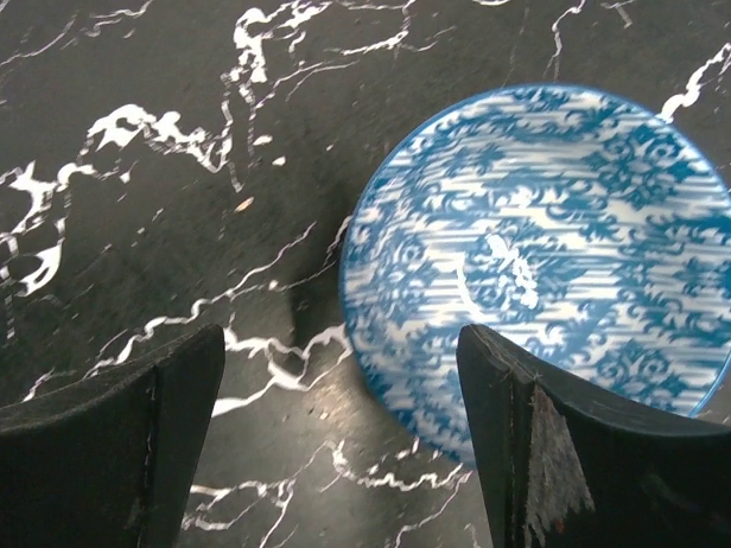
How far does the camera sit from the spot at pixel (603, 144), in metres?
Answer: I'd say 0.146 metres.
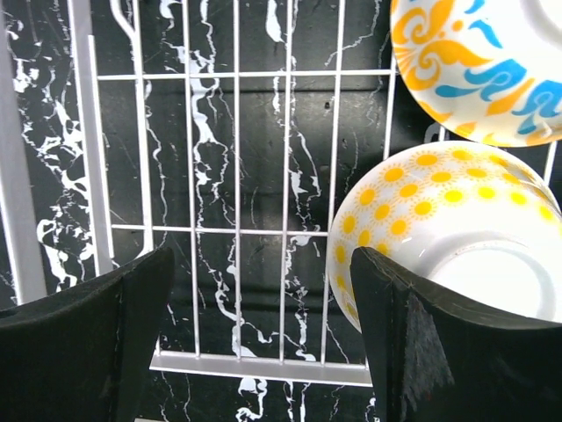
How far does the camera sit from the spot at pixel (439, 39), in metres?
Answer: I'd say 0.136 metres.
